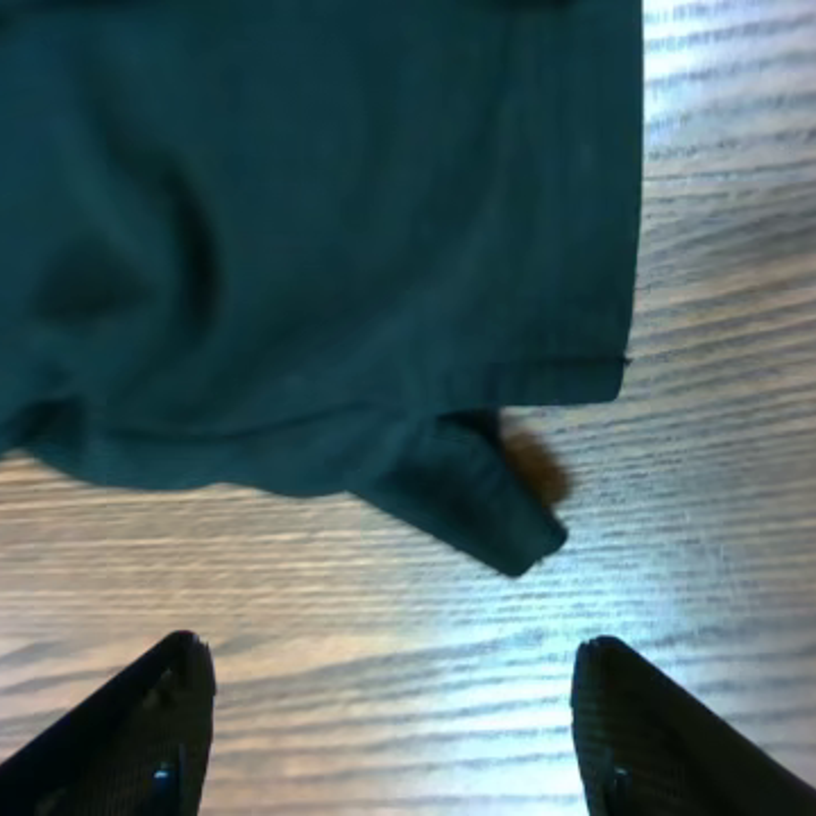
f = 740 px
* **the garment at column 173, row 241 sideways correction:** 5.3 cm left
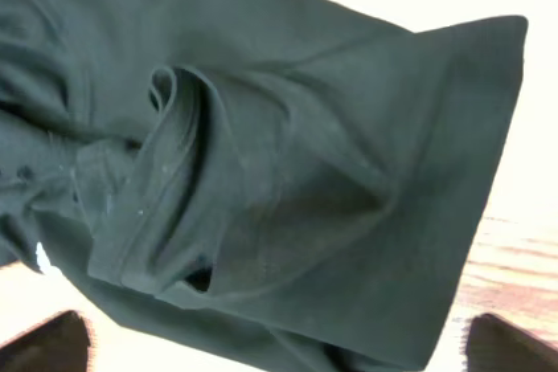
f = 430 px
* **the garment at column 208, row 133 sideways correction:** 3.5 cm left
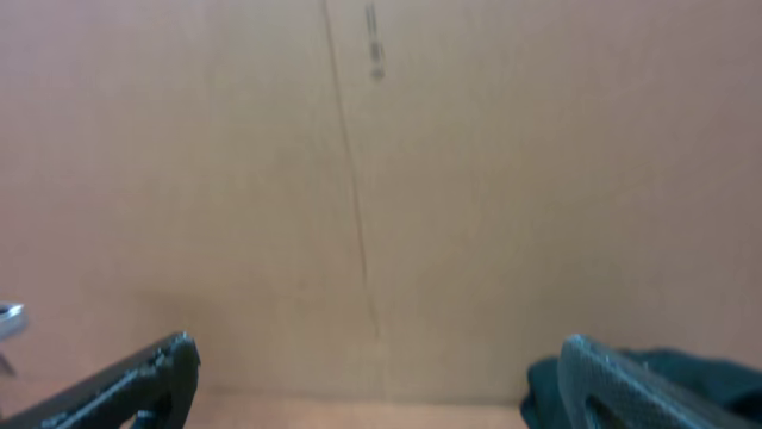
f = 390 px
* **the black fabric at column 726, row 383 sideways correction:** 28.5 cm right
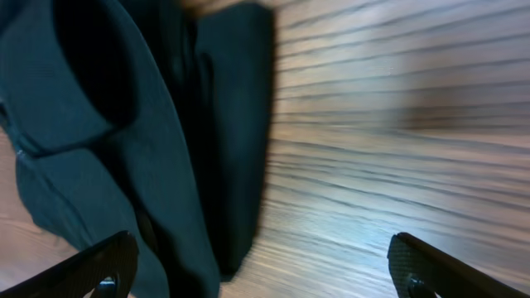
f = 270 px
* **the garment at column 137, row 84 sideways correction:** 6.2 cm left
